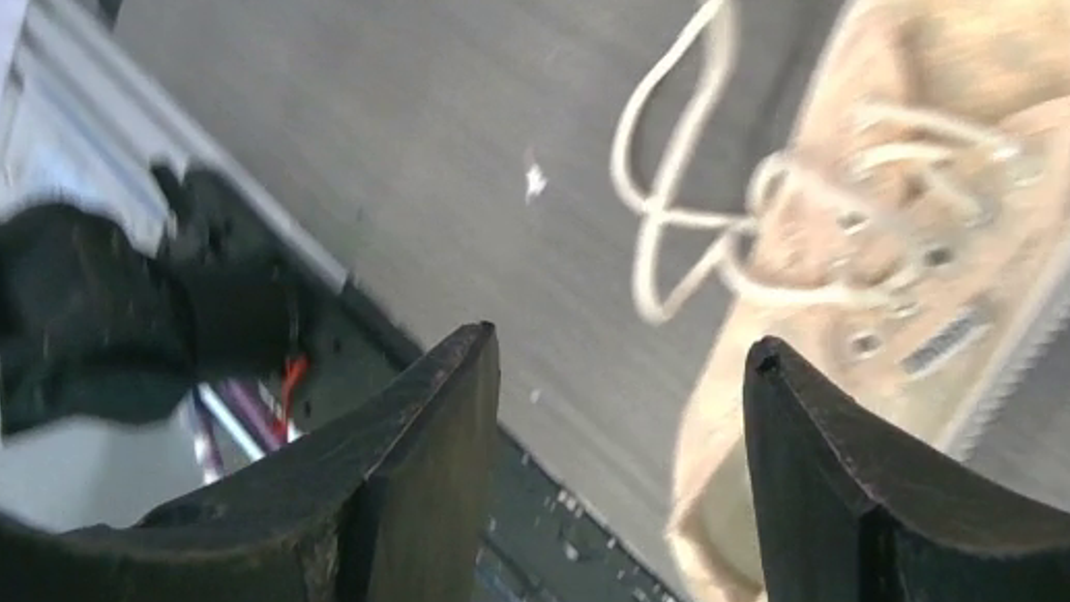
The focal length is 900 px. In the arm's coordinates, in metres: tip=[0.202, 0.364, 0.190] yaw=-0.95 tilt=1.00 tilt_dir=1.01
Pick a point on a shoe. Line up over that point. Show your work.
Shoe: pixel (953, 193)
Going straight down, the gripper lands at: (840, 317)
Error right in the picture ≈ 0.030 m
Error up in the picture ≈ 0.034 m
Picture right, in the arm's axes = (cos(yaw), sin(yaw)) = (cos(-0.95), sin(-0.95)) = (0.582, -0.813)
Picture up, in the arm's axes = (-sin(yaw), cos(yaw)) = (0.813, 0.582)
Move = error right × picture right + error up × picture up = 0.030 × (0.582, -0.813) + 0.034 × (0.813, 0.582) = (0.045, -0.005) m
New position = tip + move = (0.202, 0.364) + (0.045, -0.005) = (0.247, 0.359) m
Length of the move = √(0.045² + (-0.005)²) = 0.045 m
Lined up already (within 0.02 m)? 0.045 ≥ 0.02, so no
